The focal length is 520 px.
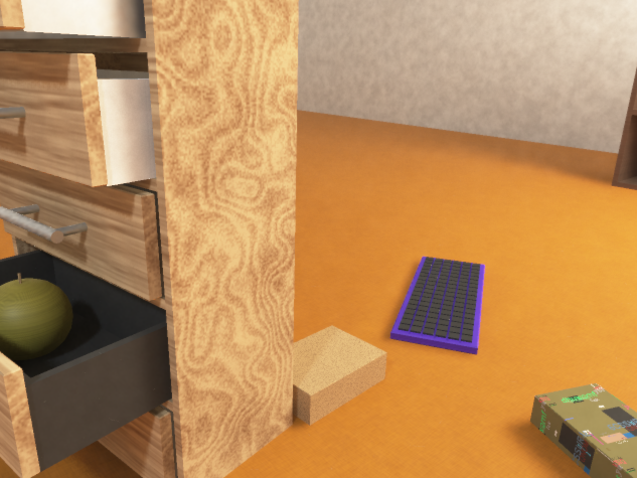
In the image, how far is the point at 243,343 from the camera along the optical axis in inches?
20.11

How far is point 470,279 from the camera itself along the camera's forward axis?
1.006m

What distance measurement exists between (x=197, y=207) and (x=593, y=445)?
46.6 cm

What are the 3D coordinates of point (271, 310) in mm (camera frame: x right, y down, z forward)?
(-48, 73, 534)

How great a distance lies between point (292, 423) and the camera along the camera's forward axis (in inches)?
24.27

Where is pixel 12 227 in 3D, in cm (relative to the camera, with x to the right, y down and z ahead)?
(-33.3, -1.2, 56.8)

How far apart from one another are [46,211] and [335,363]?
37.5cm

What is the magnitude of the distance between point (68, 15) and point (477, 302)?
30.34 inches

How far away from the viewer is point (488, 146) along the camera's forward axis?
2.796 m

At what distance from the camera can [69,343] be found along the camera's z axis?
55.3cm

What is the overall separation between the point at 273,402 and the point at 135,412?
0.170 metres

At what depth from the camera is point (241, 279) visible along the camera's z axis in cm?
48.8

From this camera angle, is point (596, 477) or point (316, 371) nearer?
point (596, 477)

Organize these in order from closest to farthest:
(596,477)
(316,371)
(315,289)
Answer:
(596,477), (316,371), (315,289)

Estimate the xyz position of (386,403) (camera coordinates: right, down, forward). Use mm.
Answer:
(86, 207, 658)

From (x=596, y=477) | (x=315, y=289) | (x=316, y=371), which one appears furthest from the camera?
(x=315, y=289)

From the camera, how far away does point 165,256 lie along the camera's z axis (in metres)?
0.419

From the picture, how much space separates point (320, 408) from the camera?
0.619 m

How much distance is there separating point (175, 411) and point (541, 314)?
0.679 m

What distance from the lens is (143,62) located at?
2.048ft

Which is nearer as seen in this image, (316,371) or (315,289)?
(316,371)

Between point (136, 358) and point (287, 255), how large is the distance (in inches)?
6.99
